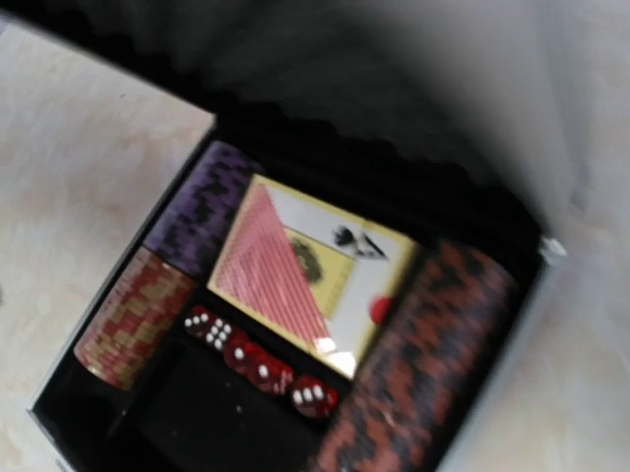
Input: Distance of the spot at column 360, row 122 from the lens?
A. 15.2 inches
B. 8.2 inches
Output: B. 8.2 inches
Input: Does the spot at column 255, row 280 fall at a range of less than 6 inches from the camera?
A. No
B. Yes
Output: A. No
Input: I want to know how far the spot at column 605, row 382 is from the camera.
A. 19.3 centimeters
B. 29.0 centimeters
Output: A. 19.3 centimeters
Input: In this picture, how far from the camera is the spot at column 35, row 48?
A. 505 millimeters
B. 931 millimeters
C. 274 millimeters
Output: A. 505 millimeters
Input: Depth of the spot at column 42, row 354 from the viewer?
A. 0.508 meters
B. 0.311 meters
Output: B. 0.311 meters
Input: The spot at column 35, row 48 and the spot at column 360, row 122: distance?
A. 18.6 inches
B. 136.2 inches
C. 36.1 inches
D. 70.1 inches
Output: A. 18.6 inches
